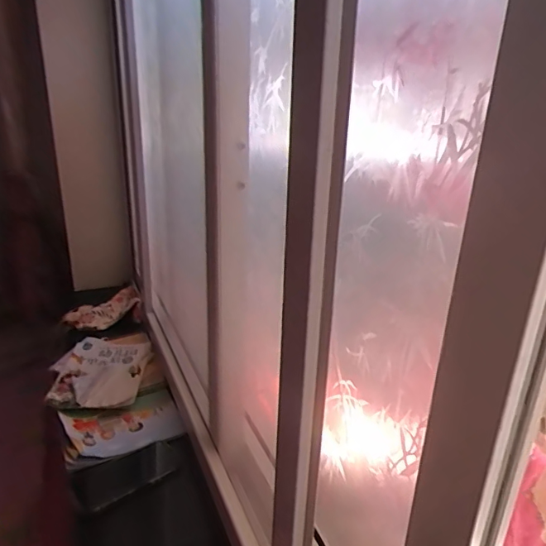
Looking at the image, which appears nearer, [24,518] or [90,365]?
[90,365]

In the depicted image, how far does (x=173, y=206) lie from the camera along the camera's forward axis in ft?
3.18

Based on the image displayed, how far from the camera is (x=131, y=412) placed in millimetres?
871

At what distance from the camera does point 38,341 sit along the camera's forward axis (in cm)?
168.1

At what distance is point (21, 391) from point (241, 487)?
44.16 inches

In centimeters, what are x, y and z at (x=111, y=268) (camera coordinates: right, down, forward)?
(-48.2, -1.4, 137.1)

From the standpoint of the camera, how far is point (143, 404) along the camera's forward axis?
90.2 cm

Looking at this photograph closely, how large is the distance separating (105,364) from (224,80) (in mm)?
691

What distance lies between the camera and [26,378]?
1550mm

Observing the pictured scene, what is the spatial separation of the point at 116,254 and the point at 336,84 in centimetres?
120.0

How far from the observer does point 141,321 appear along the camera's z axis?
119.0 cm

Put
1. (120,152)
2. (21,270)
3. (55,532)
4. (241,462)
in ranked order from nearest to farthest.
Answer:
(241,462), (55,532), (120,152), (21,270)

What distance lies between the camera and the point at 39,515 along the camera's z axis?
3.801ft

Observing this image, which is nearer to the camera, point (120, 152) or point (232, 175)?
point (232, 175)

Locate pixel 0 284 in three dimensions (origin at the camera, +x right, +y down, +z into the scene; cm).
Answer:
(-101.3, 4.5, 171.0)

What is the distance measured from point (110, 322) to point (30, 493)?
0.48 m

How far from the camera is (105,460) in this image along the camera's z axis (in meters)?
0.76

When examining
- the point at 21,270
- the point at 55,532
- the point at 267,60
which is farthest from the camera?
the point at 21,270

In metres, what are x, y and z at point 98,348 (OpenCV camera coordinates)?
(-0.389, 0.168, 1.024)

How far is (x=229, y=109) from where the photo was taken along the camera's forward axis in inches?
20.45

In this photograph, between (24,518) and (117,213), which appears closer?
(24,518)

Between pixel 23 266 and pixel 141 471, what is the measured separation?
1.23m

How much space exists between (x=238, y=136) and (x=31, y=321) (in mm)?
1481
